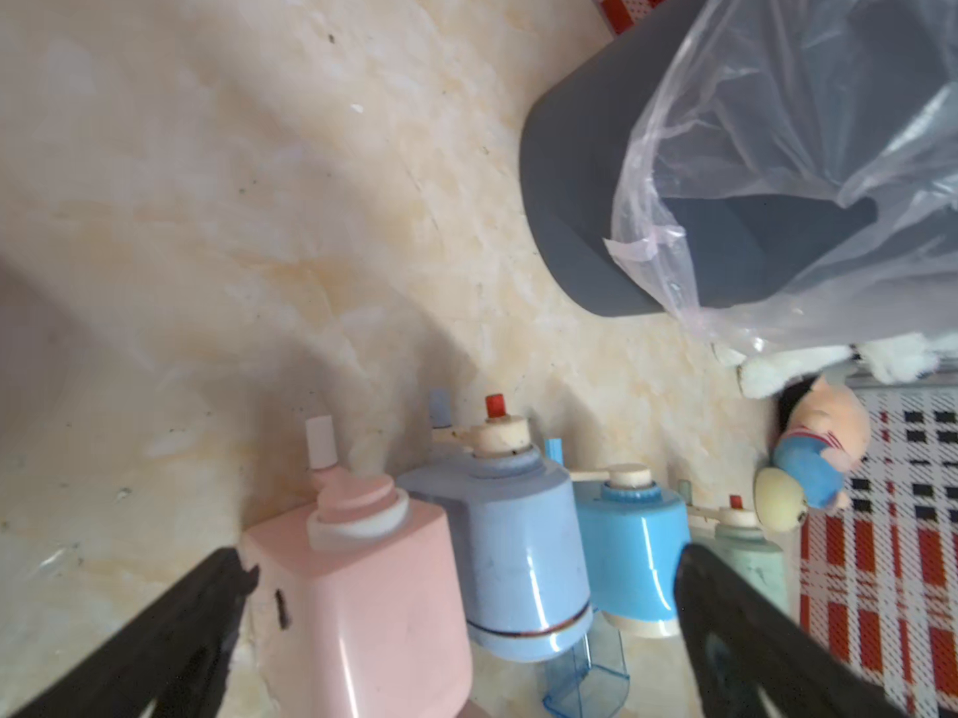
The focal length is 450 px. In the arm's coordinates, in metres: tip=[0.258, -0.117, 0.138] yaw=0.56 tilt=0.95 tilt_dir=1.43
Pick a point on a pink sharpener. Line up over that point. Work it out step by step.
Pink sharpener: pixel (359, 628)
Spot straight below the gripper: (307, 514)
Gap right in the image ≈ 0.005 m
Gap up in the image ≈ -0.026 m
Image right, in the arm's axes = (cos(yaw), sin(yaw)) = (cos(0.56), sin(0.56)) = (0.847, 0.531)
Image up, in the arm's axes = (-sin(yaw), cos(yaw)) = (-0.531, 0.847)
Move = gap right × image right + gap up × image up = 0.005 × (0.847, 0.531) + (-0.026) × (-0.531, 0.847) = (0.018, -0.019) m
New position = tip + move = (0.258, -0.117) + (0.018, -0.019) = (0.276, -0.136) m
Distance to move = √(0.018² + (-0.019)²) = 0.026 m
Lined up before the move (within 0.02 m)? 0.026 ≥ 0.02, so no
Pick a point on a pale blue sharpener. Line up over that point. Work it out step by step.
Pale blue sharpener: pixel (505, 493)
Spot straight below the gripper: (307, 514)
Gap right in the image ≈ 0.070 m
Gap up in the image ≈ 0.002 m
Image right, in the arm's axes = (cos(yaw), sin(yaw)) = (cos(0.56), sin(0.56)) = (0.847, 0.531)
Image up, in the arm's axes = (-sin(yaw), cos(yaw)) = (-0.531, 0.847)
Move = gap right × image right + gap up × image up = 0.070 × (0.847, 0.531) + 0.002 × (-0.531, 0.847) = (0.058, 0.039) m
New position = tip + move = (0.258, -0.117) + (0.058, 0.039) = (0.316, -0.078) m
Distance to move = √(0.058² + 0.039²) = 0.070 m
Lined up before the move (within 0.02 m)? 0.070 ≥ 0.02, so no
